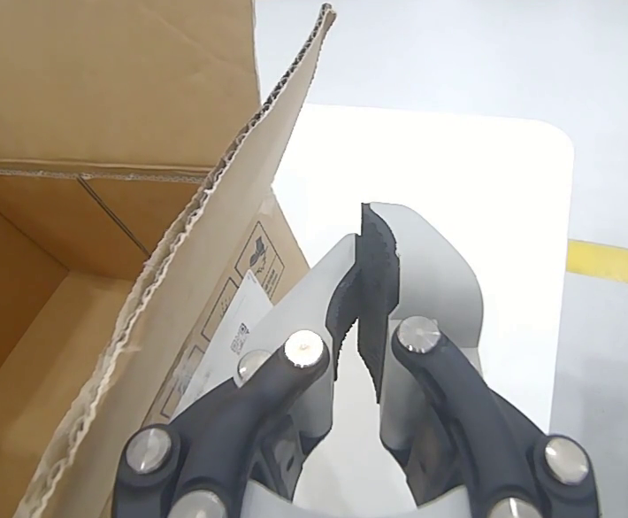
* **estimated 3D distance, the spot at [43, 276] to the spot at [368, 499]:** 390 millimeters.
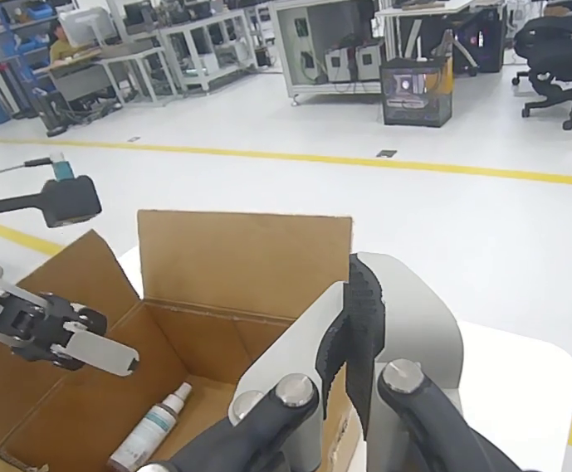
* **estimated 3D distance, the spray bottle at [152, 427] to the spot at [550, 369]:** 536 millimeters.
